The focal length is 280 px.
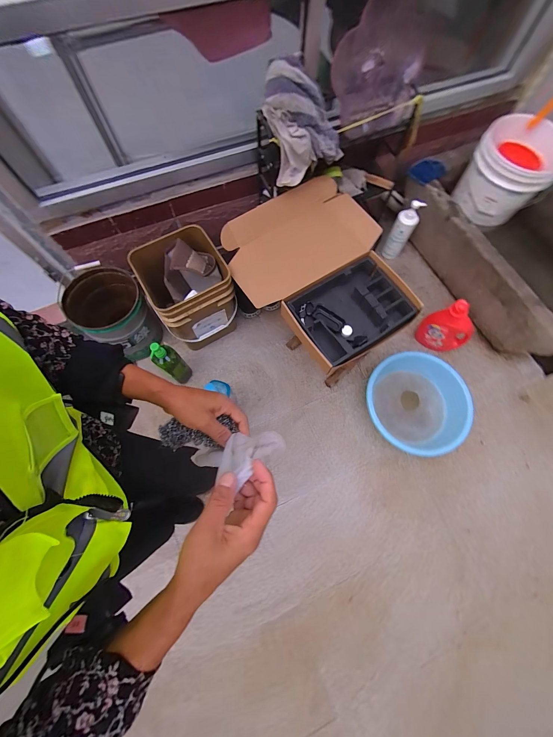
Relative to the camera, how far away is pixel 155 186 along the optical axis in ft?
2.910

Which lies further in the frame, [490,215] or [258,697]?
[490,215]

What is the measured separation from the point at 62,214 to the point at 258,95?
0.962 metres

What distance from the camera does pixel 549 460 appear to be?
1.099 metres

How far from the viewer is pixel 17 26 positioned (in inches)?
22.29

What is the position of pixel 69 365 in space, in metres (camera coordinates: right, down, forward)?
(-0.225, -0.003, 0.306)

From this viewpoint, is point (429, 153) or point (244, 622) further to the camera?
point (429, 153)

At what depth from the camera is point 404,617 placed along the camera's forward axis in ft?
2.960

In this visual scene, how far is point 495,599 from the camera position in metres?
0.929

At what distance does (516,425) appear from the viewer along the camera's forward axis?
1.135m

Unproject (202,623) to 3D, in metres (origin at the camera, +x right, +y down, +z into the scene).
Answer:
(-0.231, 0.799, 0.880)

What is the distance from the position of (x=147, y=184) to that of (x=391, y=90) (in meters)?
0.809

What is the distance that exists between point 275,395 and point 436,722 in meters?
1.081

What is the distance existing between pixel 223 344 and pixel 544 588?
55.87 inches

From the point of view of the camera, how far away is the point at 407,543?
974 mm

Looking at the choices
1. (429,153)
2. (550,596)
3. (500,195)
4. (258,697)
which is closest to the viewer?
(258,697)

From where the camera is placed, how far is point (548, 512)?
103.6 centimetres

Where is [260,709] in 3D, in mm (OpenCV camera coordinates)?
(-46, 992, 817)

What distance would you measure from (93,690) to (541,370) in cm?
161.5

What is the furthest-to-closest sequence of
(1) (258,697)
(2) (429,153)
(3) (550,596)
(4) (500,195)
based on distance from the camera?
(2) (429,153)
(4) (500,195)
(3) (550,596)
(1) (258,697)

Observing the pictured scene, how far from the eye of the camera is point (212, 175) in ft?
3.043

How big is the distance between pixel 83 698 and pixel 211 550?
5.17 inches

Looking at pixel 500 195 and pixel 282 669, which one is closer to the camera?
pixel 282 669
